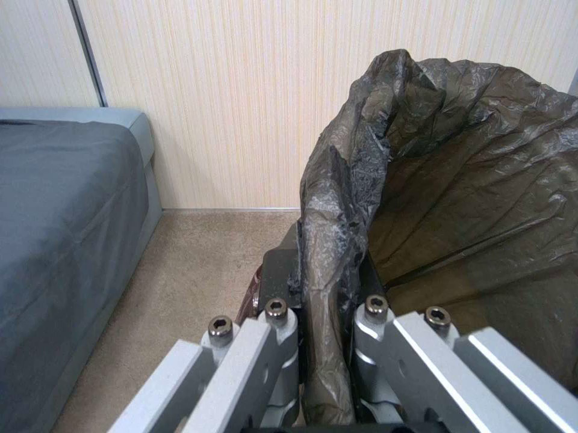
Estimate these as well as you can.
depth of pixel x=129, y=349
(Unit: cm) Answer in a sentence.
The camera is separated from pixel x=129, y=349 by 70.2cm.
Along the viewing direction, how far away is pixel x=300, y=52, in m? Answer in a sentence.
The distance between the lens and pixel x=300, y=52 is 0.785m.
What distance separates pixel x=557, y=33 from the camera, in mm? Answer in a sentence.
In camera coordinates, pixel x=557, y=33 has a depth of 747mm.
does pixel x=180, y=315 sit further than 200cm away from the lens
no
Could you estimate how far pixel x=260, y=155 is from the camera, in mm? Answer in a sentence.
Along the camera's viewing axis, pixel x=260, y=155 is 928mm out.
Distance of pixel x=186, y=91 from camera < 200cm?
yes
